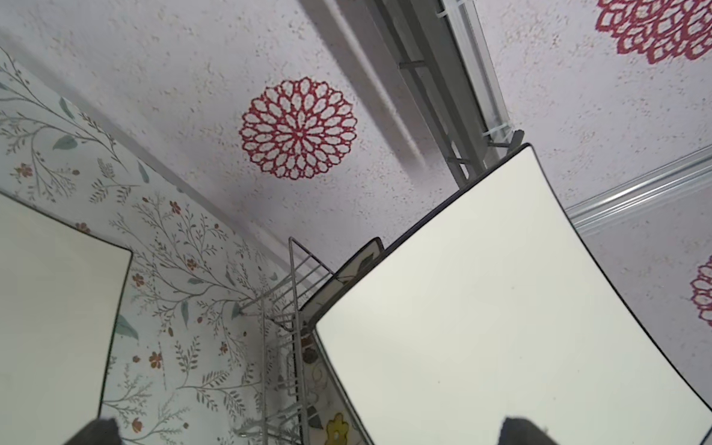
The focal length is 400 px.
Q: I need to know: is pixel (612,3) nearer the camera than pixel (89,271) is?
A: nope
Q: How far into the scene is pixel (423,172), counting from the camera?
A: about 69.0 centimeters
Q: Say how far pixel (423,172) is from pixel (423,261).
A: about 46.8 centimeters
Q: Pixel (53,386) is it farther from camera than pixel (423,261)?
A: yep
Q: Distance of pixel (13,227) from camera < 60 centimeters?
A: yep
